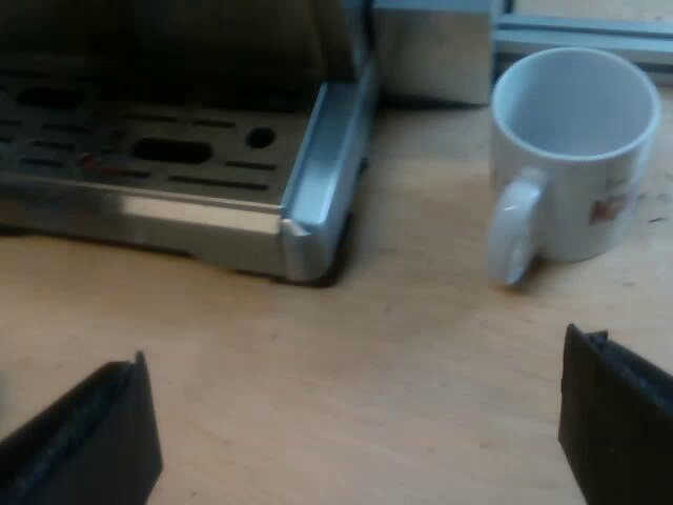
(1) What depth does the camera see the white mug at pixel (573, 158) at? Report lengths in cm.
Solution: Maybe 30.3 centimetres.
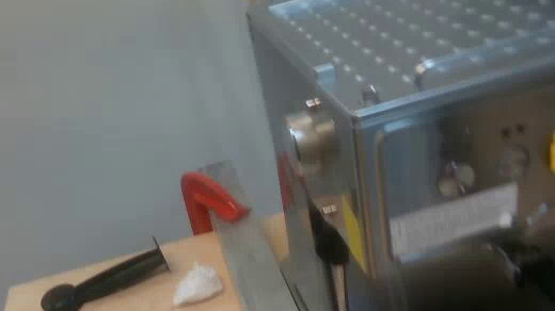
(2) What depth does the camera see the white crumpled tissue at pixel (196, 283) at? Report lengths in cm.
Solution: Maybe 73.1 centimetres.
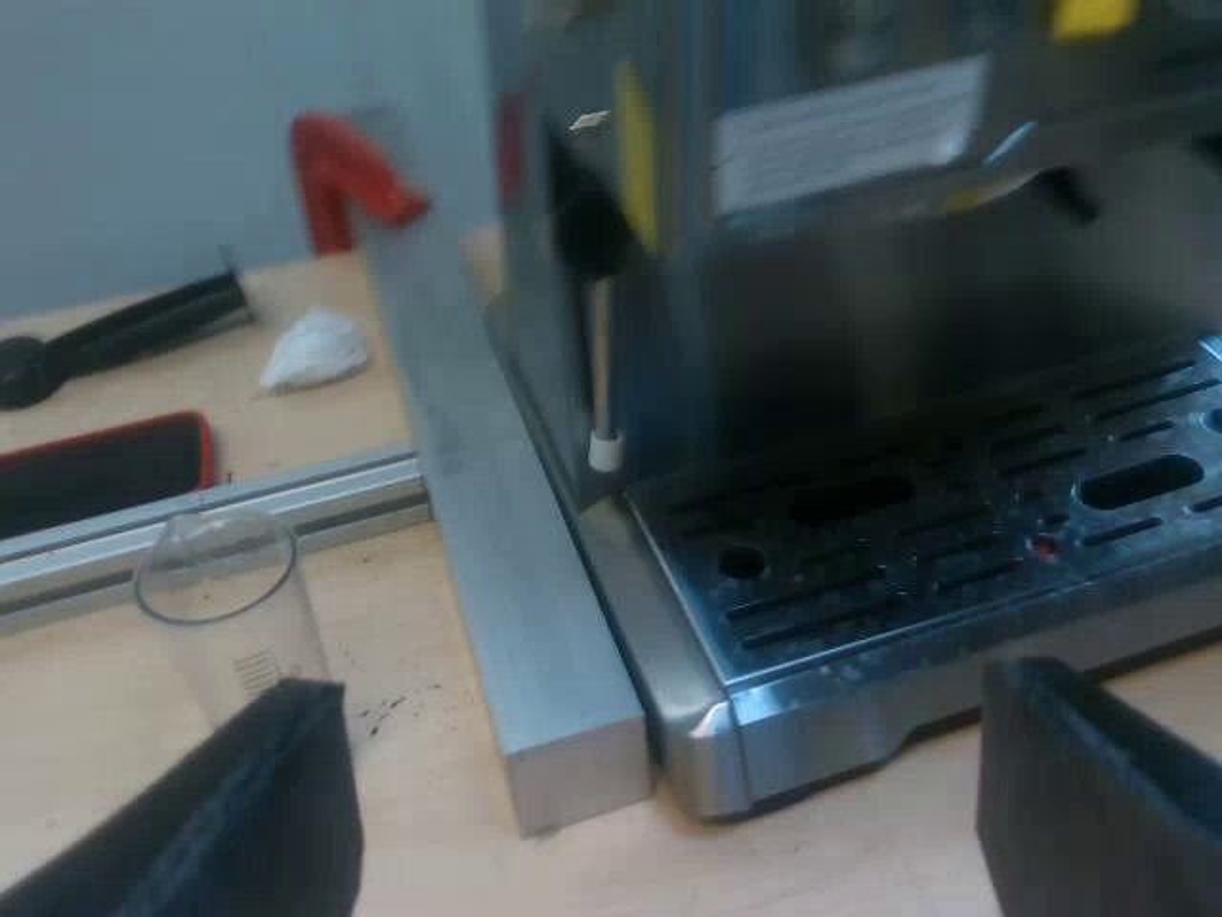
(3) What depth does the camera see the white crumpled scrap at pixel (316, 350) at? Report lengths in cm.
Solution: Maybe 64.3 centimetres.
